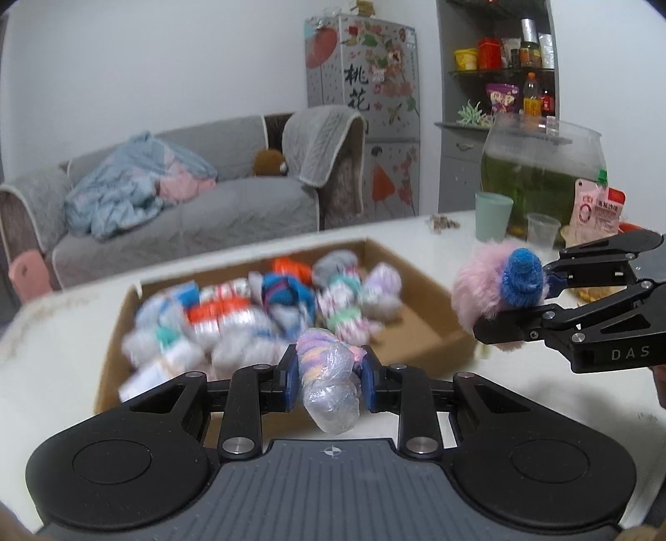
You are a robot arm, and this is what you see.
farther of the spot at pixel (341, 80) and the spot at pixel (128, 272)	spot at pixel (341, 80)
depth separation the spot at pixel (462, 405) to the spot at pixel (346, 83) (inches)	44.7
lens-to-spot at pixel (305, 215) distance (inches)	46.9
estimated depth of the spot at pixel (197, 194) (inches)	49.0
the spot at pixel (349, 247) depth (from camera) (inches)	15.6
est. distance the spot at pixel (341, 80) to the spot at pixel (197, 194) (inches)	32.9
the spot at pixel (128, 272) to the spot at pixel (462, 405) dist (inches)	46.7
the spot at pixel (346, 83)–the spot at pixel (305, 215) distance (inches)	26.4
